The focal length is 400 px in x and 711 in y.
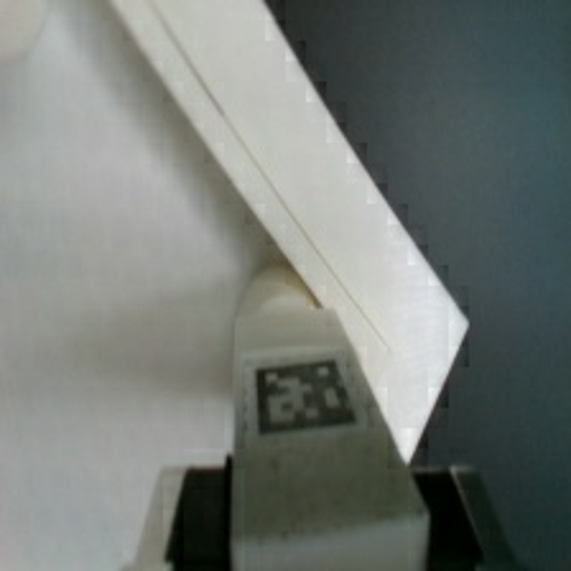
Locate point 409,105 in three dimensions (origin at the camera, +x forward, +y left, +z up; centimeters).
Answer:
(15.4, -4.6, 3.8)

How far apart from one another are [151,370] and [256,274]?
1.75 inches

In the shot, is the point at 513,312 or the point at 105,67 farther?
the point at 513,312

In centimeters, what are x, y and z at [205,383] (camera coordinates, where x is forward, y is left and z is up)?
(15.6, 3.3, -2.2)

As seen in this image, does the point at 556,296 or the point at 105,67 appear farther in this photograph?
the point at 556,296

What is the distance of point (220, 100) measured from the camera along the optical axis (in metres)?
0.116

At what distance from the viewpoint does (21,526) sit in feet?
0.501

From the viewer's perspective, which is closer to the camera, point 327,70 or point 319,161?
point 319,161

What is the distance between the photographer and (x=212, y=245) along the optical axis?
5.87 inches

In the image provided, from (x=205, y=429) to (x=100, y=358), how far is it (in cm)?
4.1

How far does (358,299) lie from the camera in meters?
0.130

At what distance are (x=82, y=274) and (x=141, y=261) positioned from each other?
0.067 ft

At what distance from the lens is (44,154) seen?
0.137m

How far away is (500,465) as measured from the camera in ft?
0.594

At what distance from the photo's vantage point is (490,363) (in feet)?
0.570

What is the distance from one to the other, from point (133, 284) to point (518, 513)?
177mm

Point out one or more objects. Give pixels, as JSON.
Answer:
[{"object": "leg", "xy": [304, 383]}]

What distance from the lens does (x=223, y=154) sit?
0.387ft
